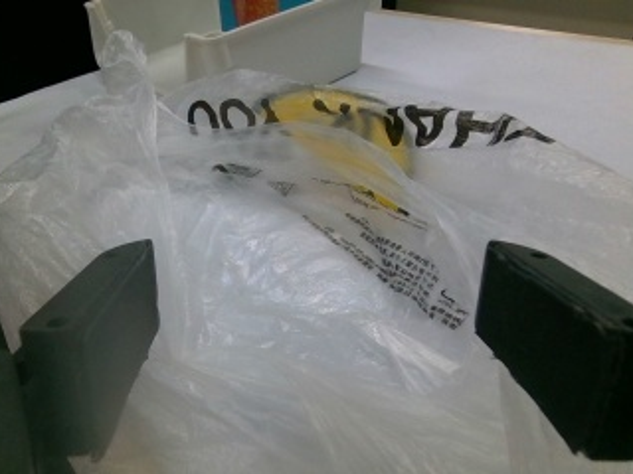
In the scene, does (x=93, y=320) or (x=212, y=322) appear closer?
(x=93, y=320)

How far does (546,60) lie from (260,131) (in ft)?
0.992

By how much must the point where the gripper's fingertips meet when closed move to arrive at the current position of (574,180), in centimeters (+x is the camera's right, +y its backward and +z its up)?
(8.3, -3.1, 2.4)

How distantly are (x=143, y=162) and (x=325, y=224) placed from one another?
130mm

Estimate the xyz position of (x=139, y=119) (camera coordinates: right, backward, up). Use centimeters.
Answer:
(-11.9, -27.9, 7.9)

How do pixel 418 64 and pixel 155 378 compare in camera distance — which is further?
pixel 418 64

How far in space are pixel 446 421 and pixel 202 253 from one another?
0.149 m

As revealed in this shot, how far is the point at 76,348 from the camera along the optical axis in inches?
2.37

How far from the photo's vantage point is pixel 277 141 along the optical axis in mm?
256

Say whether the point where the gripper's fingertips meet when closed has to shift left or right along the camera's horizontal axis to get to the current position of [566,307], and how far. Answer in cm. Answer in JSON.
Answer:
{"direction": "right", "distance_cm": 4.1}

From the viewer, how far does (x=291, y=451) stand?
16.6cm

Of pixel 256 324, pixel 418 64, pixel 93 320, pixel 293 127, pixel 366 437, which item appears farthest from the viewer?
pixel 418 64

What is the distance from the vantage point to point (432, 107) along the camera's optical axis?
204 millimetres

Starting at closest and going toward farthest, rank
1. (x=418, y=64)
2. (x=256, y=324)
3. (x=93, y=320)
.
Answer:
(x=93, y=320) → (x=256, y=324) → (x=418, y=64)

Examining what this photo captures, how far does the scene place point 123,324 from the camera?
0.254 feet

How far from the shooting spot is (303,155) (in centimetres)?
25.2

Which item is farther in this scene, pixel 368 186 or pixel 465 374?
pixel 368 186

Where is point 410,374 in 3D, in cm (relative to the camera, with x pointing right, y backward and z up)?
(3.9, -18.2, -5.7)

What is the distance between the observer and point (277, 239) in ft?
0.810

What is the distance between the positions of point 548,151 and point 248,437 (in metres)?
0.155

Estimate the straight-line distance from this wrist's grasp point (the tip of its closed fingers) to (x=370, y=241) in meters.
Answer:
0.131

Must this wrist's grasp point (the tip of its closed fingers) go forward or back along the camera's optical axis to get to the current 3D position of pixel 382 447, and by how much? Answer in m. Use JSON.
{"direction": "forward", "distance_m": 0.052}

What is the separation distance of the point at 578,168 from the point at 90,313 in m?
0.148

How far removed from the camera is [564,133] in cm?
31.4

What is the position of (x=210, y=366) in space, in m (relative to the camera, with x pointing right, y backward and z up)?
(-0.048, -0.189, -0.058)

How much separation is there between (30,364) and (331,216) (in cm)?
21.0

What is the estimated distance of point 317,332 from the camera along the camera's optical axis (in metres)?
0.198
